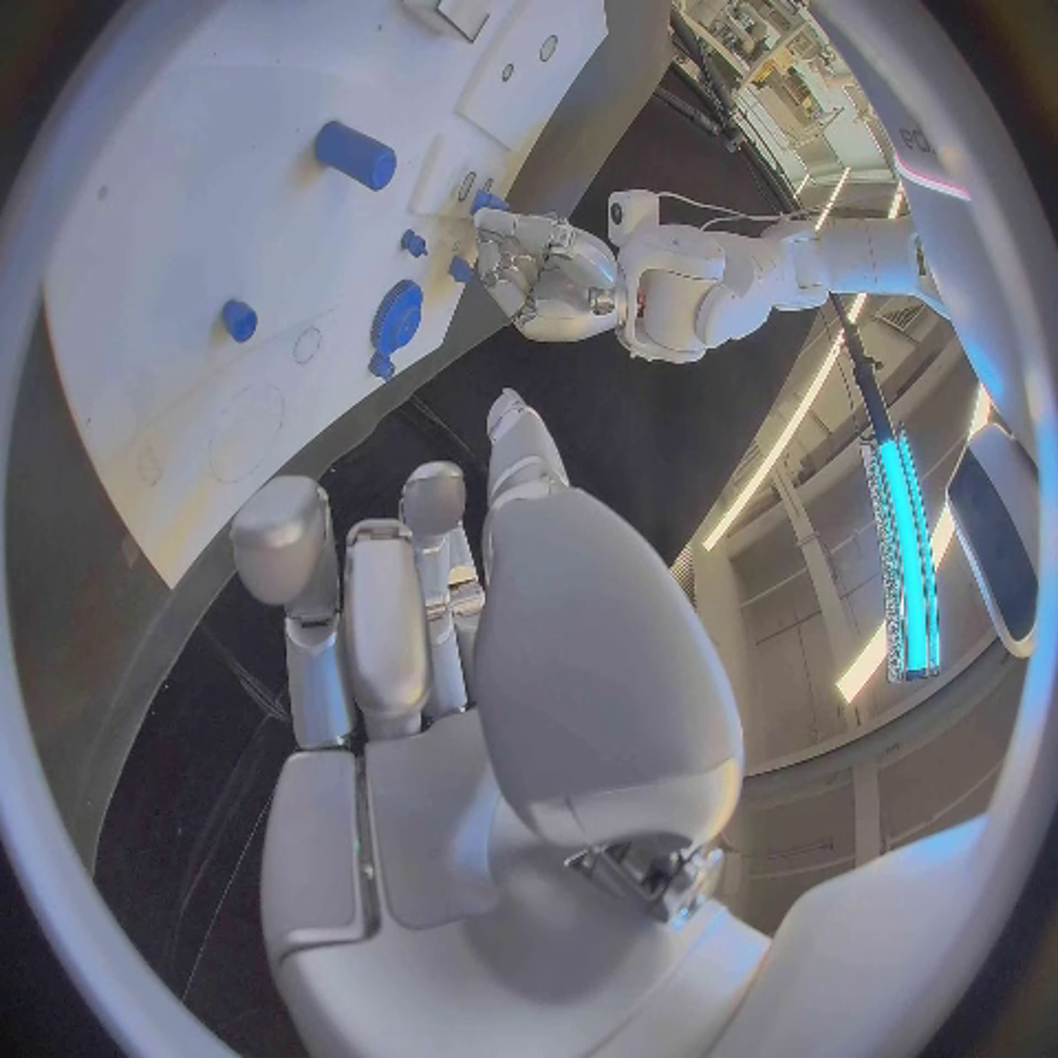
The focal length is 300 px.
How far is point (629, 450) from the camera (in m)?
1.10
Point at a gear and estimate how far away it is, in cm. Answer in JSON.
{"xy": [397, 322], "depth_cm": 22.6}
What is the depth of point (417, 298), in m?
0.23
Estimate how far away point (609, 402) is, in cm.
103.4
